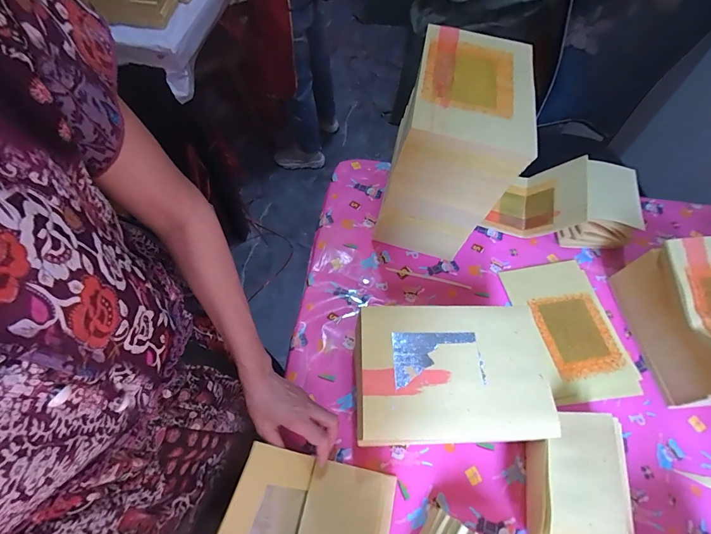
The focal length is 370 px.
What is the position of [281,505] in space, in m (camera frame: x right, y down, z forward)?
(-0.095, 0.303, 0.469)

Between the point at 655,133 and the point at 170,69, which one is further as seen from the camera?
the point at 655,133

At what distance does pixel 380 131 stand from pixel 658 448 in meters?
1.816

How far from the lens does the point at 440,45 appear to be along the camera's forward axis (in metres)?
0.569

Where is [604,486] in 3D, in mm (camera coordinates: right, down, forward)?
(309, 273, 457)

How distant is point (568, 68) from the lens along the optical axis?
1.185 metres

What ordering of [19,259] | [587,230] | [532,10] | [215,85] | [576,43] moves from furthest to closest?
[215,85], [532,10], [576,43], [587,230], [19,259]

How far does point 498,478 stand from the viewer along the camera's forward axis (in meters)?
0.530

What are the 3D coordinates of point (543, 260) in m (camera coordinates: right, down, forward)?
(0.359, -0.013, 0.704)

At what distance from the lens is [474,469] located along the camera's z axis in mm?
533

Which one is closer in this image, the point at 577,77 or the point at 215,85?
the point at 577,77

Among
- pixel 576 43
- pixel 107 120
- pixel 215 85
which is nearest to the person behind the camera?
pixel 107 120

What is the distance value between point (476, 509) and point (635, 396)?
318 mm

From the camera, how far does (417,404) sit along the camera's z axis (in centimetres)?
42.9

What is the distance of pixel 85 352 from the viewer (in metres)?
0.208

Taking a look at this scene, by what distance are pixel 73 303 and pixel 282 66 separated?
57.87 inches

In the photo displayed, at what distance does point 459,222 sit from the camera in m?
0.596

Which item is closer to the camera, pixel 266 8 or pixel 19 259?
pixel 19 259

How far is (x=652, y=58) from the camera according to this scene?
3.601ft

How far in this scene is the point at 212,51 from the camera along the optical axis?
5.032 feet

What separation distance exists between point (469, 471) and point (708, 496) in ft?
1.117

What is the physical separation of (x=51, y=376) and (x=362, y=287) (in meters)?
0.501

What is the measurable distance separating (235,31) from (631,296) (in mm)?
1577
